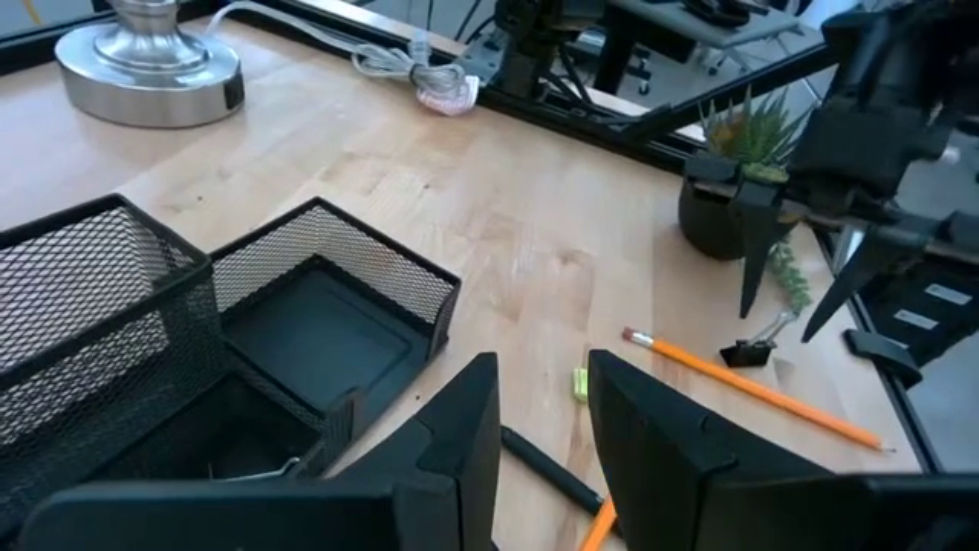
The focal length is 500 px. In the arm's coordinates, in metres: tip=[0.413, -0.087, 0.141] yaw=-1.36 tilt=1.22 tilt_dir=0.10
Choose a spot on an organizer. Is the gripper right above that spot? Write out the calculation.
Organizer: pixel (331, 312)
Spot straight below the gripper: below the picture
Error right in the picture ≈ -0.068 m
Error up in the picture ≈ 0.137 m
Picture right, in the arm's axes = (cos(yaw), sin(yaw)) = (cos(-1.36), sin(-1.36)) = (0.209, -0.978)
Picture up, in the arm's axes = (-sin(yaw), cos(yaw)) = (0.978, 0.209)
Move = error right × picture right + error up × picture up = -0.068 × (0.209, -0.978) + 0.137 × (0.978, 0.209) = (0.120, 0.095) m
Goal = tip + move = (0.413, -0.087) + (0.120, 0.095) = (0.533, 0.008) m
Distance to move = √(0.120² + 0.095²) = 0.153 m
Lined up (within 0.02 m)? 0.153 ≥ 0.02, so no
